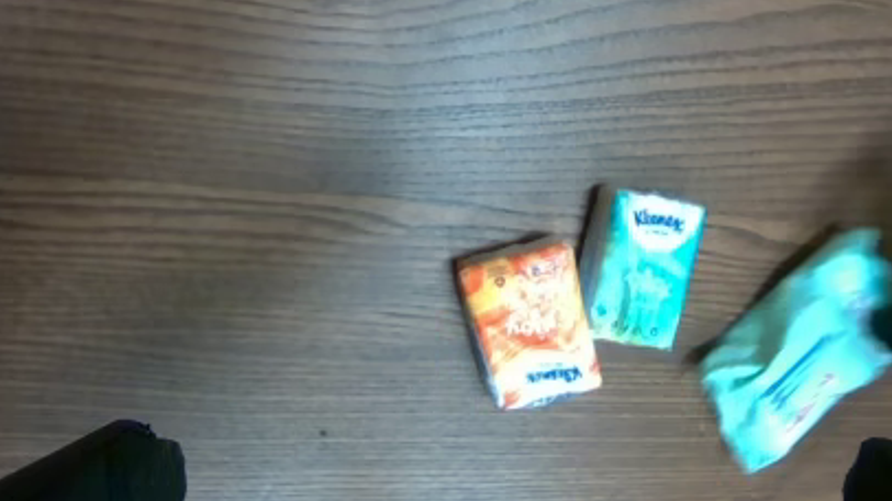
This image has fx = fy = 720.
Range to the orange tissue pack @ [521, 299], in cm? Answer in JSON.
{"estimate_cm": 32.7}
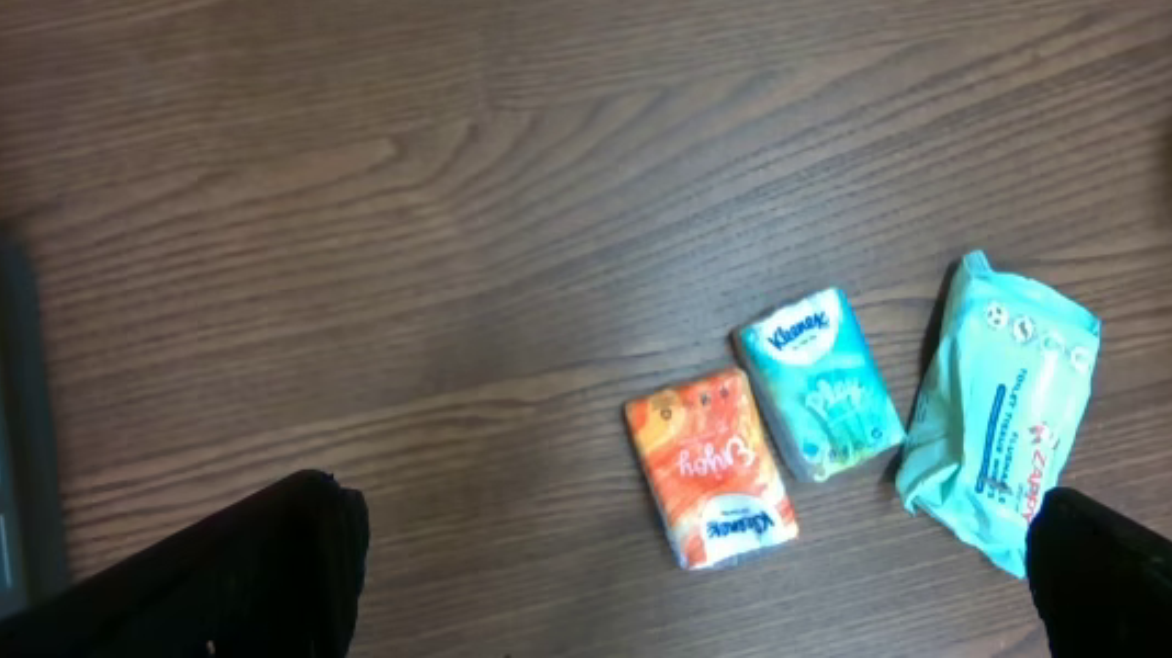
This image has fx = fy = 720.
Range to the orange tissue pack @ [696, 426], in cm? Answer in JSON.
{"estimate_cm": 29.3}
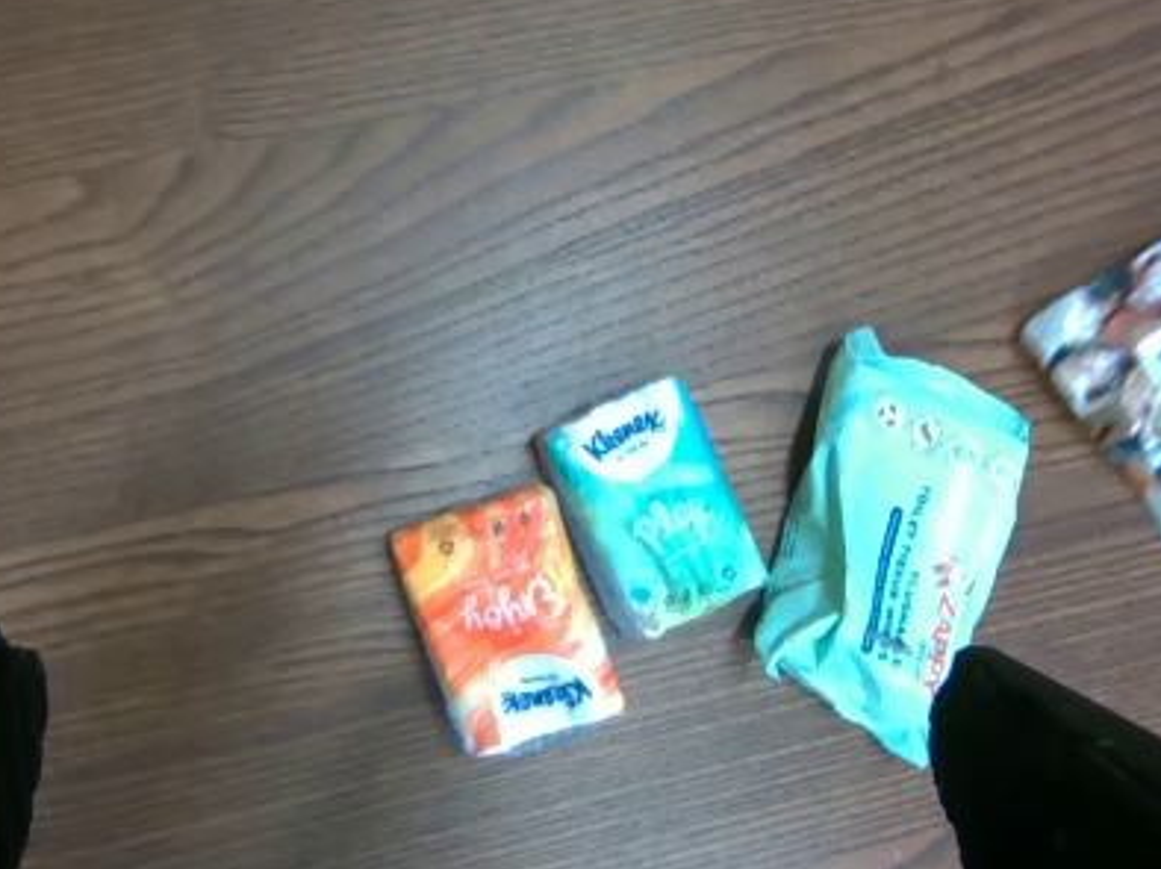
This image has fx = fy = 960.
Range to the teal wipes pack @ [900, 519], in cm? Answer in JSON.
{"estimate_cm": 31.5}
